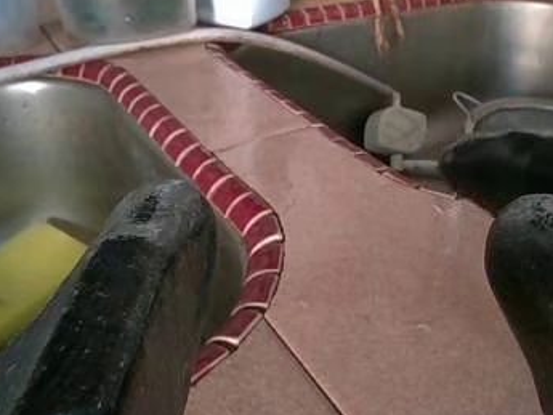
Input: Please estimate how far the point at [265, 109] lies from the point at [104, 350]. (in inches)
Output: Approx. 13.2 in.
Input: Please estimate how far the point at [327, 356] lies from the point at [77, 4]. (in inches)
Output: Approx. 13.0 in.
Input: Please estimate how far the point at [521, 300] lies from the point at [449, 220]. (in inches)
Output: Approx. 7.8 in.
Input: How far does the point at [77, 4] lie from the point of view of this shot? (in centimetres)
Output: Approx. 44.1 cm.
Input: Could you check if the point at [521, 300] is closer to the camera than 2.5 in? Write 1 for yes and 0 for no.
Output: 0
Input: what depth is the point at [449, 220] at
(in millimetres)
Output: Approx. 284 mm.
